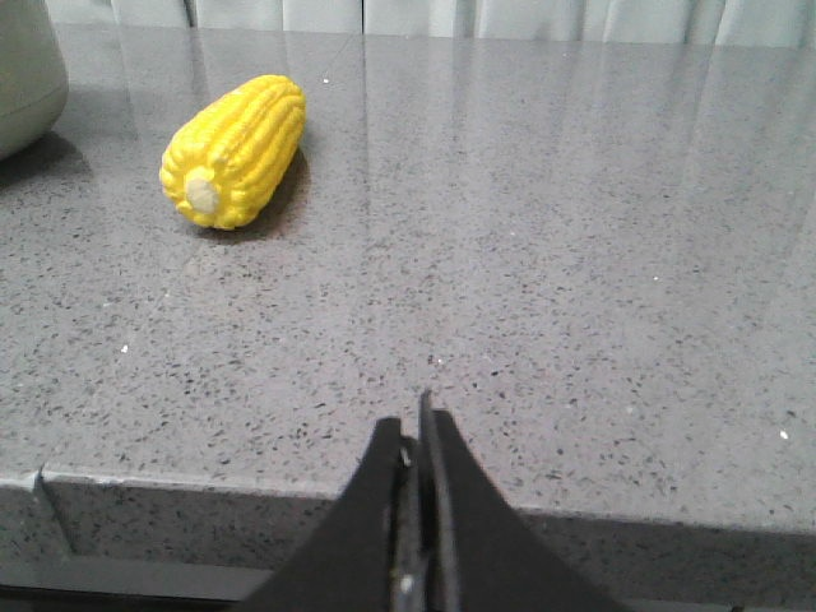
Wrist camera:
Could you work out how far sideways the hand must move to line up with the corn at pixel (225, 162)? Tell me briefly.
Something like 8.3cm left.

Gripper frame: the corn at pixel (225, 162)'s up/down offset from the tool axis? Answer in a sentence.
You need 2.7cm up.

How far ahead of your fingertips is the corn at pixel (225, 162), counting only the way the gripper faces? Tell me briefly.
Roughly 18.2cm.

